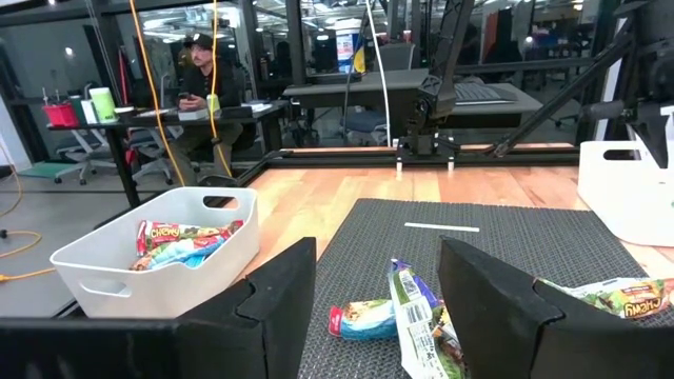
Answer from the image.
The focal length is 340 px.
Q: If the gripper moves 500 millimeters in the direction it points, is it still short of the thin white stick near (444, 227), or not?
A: No.
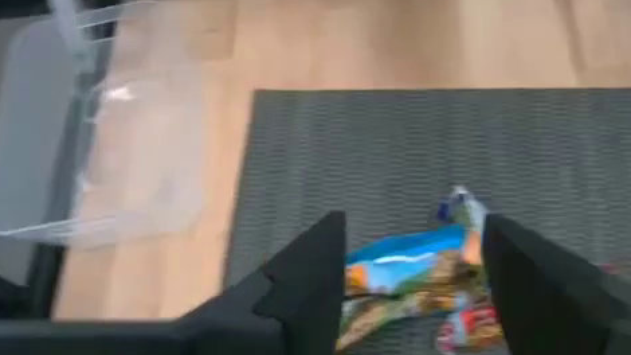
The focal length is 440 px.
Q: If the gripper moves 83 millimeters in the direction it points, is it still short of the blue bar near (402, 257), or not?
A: Yes.
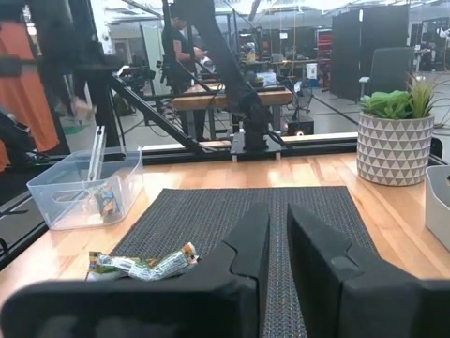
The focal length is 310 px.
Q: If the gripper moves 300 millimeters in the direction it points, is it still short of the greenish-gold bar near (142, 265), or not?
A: No.
